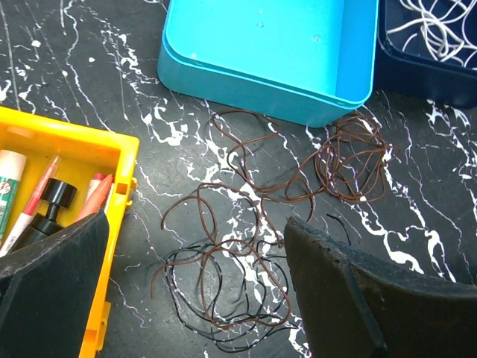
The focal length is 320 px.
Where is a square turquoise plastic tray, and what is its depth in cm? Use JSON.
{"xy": [245, 82], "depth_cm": 26.5}
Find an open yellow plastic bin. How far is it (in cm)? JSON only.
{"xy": [37, 127], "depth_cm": 19.8}
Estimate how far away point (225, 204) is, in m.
0.295
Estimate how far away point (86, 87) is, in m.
0.285
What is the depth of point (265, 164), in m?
0.309
